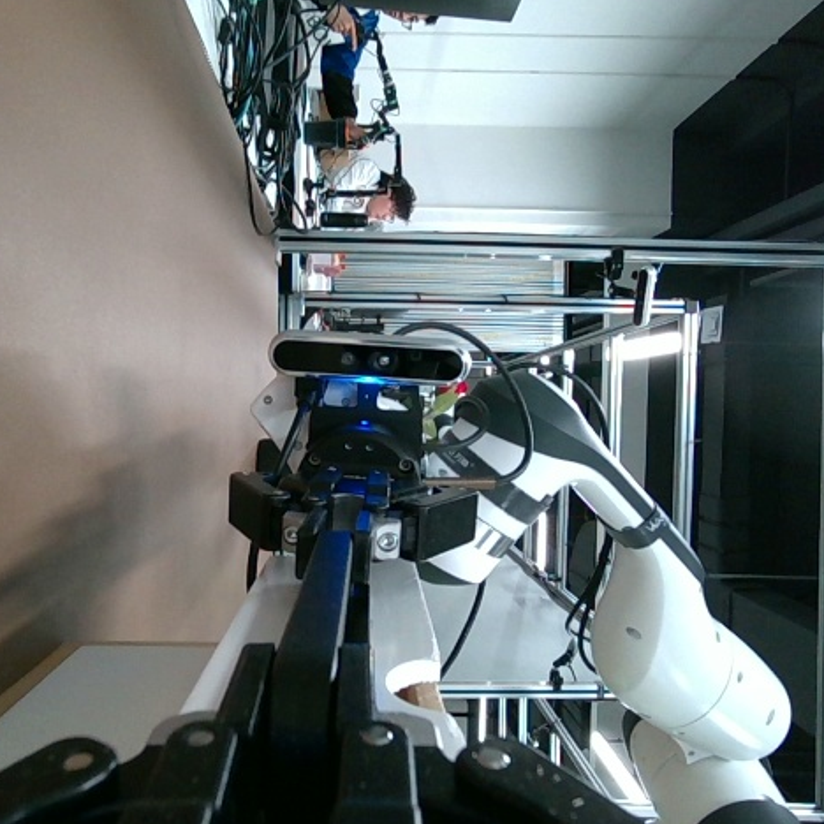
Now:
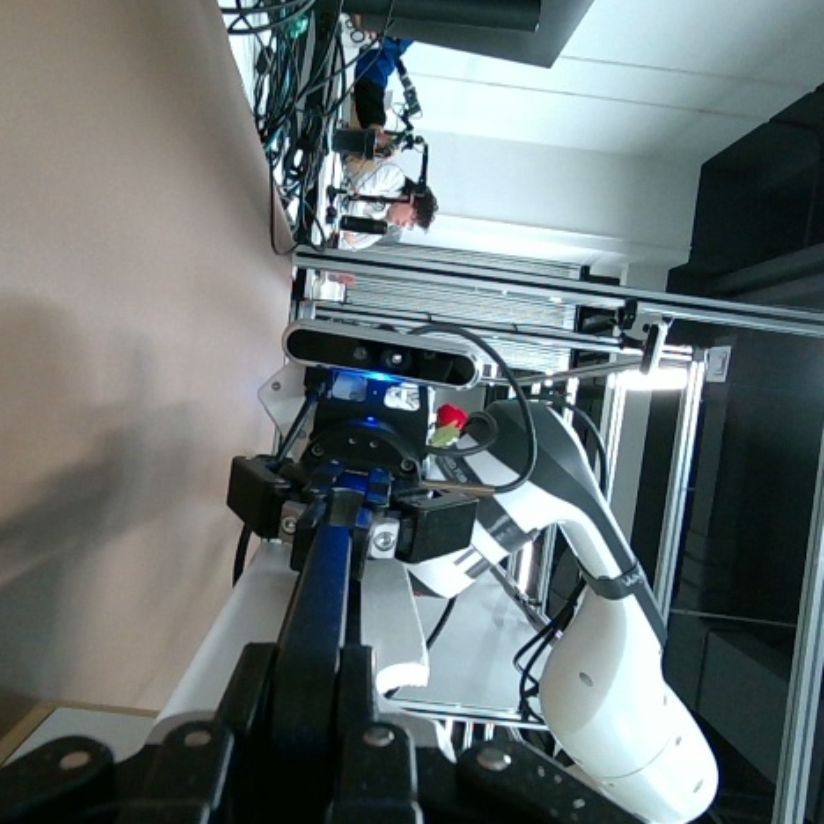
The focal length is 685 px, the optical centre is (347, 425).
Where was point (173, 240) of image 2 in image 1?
[152, 194]
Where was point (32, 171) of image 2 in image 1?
[1, 86]
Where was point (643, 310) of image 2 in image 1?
[630, 258]
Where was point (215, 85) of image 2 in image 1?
[179, 45]
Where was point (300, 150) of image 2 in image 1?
[271, 130]
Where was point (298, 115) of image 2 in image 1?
[265, 87]
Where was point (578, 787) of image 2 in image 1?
on the gripper
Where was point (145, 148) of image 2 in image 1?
[114, 92]
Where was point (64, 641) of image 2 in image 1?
[81, 587]
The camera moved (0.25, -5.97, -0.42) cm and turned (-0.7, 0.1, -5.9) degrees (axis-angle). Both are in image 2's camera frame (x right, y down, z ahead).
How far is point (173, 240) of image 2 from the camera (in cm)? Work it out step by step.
In image 1: (152, 194)
Lens distortion: small
Without the rotation = (152, 194) rotated by (0.7, -0.1, 5.9) degrees = (175, 166)
Shift in y = 166 - 240 = -74 px
Pixels from centre = 166 - 425 = -259 px
Depth = (focal length * move down - pixels from centre * move ahead) / shift = (685 * (-5.97) - (-259) * (-0.42)) / (-74) = (-4089.45 - 108.78) / (-74) = -4198.23 / (-74) = 56.7 cm
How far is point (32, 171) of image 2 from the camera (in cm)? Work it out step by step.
In image 1: (1, 86)
Lens distortion: small
Without the rotation = (1, 86) rotated by (0.7, -0.1, 5.9) degrees = (35, 41)
Shift in y = 41 - 171 = -130 px
Pixels from centre = 41 - 425 = -384 px
Depth = (focal length * move down - pixels from centre * move ahead) / shift = (685 * (-5.97) - (-384) * (-0.42)) / (-130) = (-4089.45 - 161.28) / (-130) = -4250.73 / (-130) = 32.7 cm
